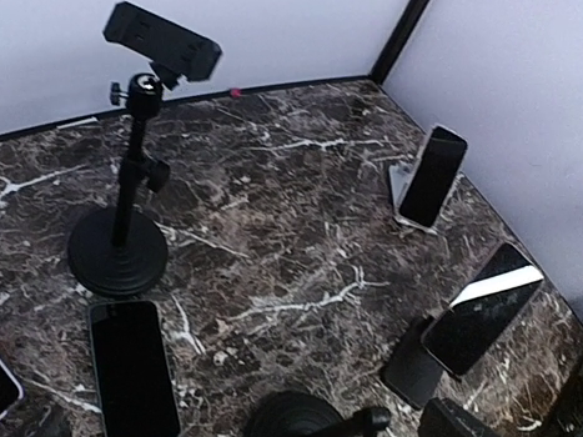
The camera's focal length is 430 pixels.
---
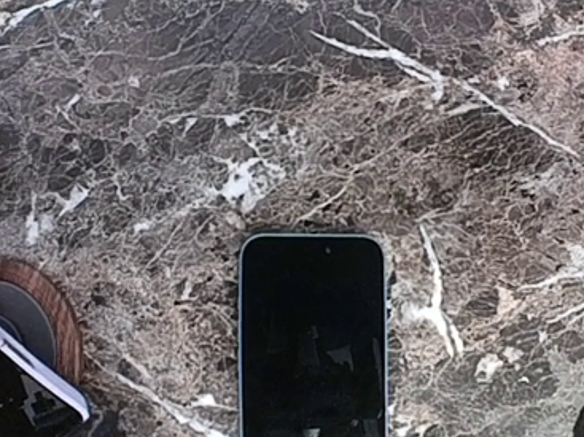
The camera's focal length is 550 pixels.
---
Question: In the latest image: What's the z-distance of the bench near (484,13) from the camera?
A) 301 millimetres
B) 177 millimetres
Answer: A) 301 millimetres

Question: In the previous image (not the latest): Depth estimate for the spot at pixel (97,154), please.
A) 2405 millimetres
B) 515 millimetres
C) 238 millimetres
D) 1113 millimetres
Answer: B) 515 millimetres

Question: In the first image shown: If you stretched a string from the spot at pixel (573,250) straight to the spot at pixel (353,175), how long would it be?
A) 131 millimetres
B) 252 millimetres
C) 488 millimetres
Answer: C) 488 millimetres

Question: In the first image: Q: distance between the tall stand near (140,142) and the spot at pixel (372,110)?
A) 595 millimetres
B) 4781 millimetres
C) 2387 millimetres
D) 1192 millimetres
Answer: A) 595 millimetres

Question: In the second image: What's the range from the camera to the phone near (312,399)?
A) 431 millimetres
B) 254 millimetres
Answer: B) 254 millimetres

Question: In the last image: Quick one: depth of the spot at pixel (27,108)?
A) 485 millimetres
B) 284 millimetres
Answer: B) 284 millimetres

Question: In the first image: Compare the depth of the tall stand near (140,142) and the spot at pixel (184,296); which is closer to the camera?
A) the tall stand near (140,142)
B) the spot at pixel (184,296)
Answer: A) the tall stand near (140,142)

